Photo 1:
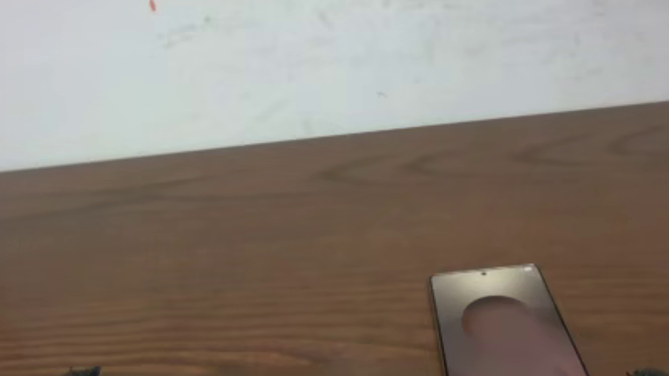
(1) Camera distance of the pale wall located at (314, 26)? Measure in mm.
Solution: 572 mm
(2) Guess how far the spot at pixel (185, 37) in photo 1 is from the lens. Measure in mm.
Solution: 581 mm
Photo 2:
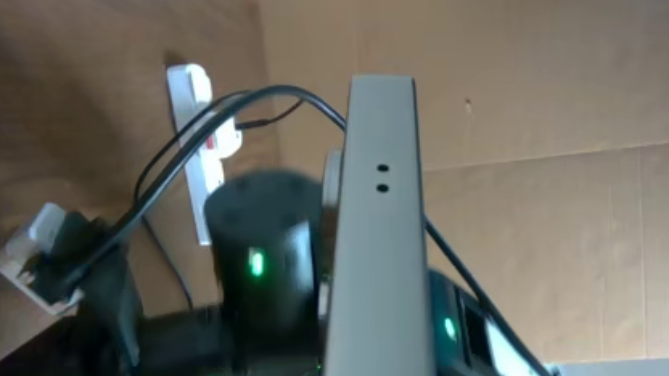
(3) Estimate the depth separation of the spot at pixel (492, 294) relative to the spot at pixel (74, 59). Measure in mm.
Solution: 562 mm
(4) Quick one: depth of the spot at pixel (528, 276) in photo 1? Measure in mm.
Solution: 344 mm
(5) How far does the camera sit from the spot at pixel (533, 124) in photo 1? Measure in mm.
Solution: 584 mm
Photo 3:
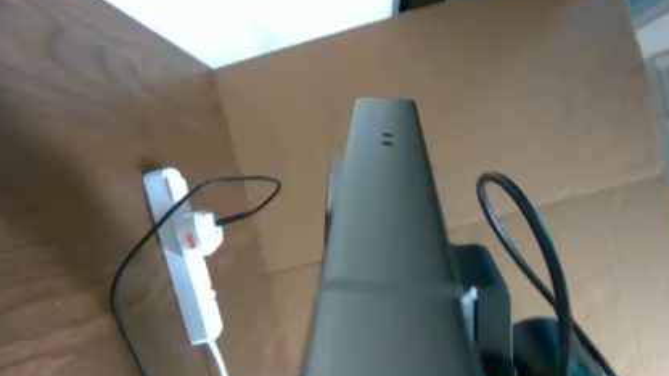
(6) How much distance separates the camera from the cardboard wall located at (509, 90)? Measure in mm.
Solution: 952 mm
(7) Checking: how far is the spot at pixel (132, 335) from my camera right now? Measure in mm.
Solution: 481 mm
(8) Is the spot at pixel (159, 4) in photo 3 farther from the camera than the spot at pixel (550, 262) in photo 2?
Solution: No
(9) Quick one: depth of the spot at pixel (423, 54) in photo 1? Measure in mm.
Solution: 580 mm
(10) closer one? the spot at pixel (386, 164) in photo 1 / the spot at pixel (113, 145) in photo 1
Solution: The spot at pixel (386, 164) in photo 1
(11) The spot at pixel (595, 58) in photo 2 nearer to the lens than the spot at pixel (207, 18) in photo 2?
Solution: No
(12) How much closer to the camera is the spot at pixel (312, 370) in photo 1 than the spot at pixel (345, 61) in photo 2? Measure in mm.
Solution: 670 mm
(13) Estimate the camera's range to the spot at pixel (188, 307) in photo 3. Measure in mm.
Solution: 595 mm
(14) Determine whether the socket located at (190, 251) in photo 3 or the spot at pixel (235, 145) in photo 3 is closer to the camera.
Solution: The socket located at (190, 251) in photo 3
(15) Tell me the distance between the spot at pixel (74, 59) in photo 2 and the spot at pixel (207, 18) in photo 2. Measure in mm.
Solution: 337 mm
